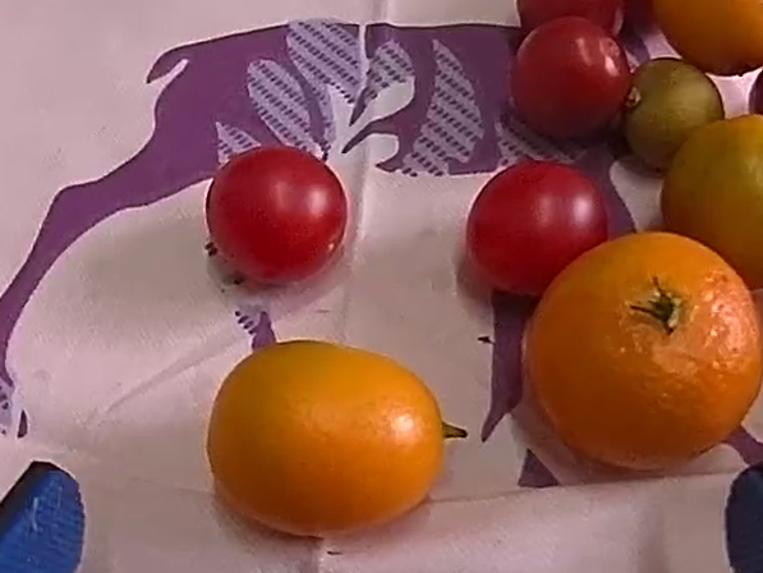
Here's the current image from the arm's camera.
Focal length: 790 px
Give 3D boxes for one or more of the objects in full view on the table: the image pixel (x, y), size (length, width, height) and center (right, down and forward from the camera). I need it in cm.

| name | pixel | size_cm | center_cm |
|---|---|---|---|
| red cherry tomato | [275, 214] | [2.8, 2.3, 2.2] | [-2.2, -1.2, 16.6] |
| red cherry tomato | [570, 77] | [2.7, 2.1, 2.6] | [4.5, -4.7, 18.6] |

